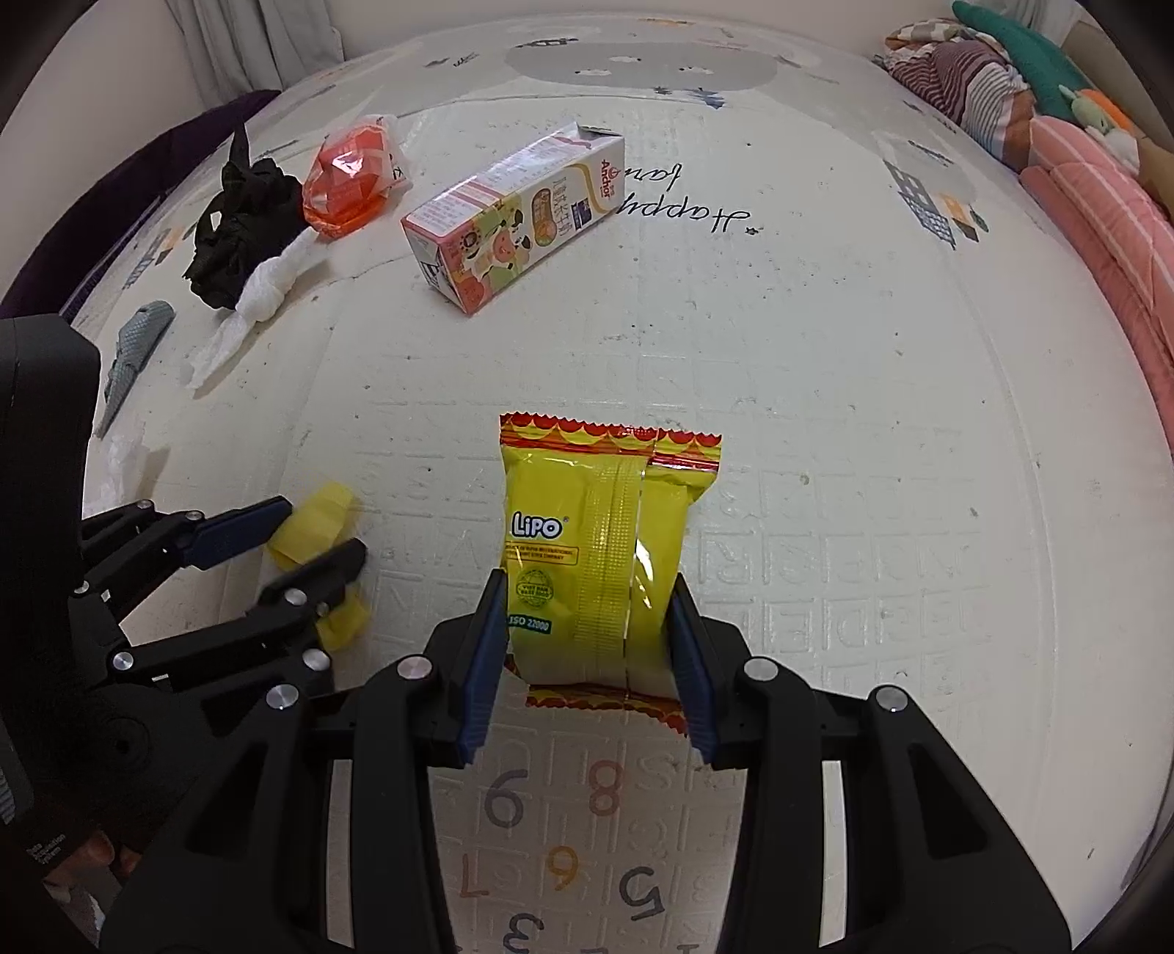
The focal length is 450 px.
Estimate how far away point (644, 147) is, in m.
0.26
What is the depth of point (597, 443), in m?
0.12
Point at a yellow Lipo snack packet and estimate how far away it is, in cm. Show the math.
Position in the image: (596, 498)
Edges: (582, 683), (611, 425)
Size in pixels = √((611 − 582)² + (683 − 425)²) = 260 px
Actual size ≈ 6.9 cm
Depth = focal length × actual size / size in pixels = 450 × 6.9 / 260 = 11.9 cm
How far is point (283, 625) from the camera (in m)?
0.10
